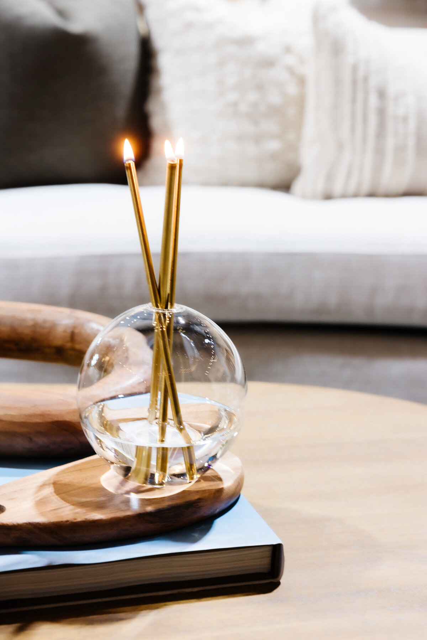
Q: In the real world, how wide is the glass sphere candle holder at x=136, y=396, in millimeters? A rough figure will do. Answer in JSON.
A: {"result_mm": 103}
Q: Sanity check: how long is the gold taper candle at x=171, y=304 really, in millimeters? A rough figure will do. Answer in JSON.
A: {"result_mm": 207}
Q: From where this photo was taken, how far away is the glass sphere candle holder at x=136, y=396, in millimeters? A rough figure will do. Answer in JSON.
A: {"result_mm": 569}
